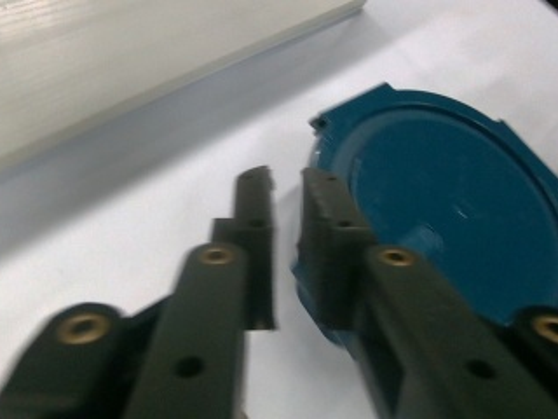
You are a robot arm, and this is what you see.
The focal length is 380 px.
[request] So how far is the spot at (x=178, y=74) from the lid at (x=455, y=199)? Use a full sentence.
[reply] The actual distance between the spot at (x=178, y=74) and the lid at (x=455, y=199) is close to 0.178 meters.
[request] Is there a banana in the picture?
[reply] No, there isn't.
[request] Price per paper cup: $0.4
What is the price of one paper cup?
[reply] One paper cup costs $0.4.
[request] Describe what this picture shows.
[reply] A dark two-fingered gripper is over a white surface, beside a round dark blue lid-like object, with a pale flat board at the upper left.
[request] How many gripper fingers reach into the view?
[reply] Two gripper fingers reach into the view.
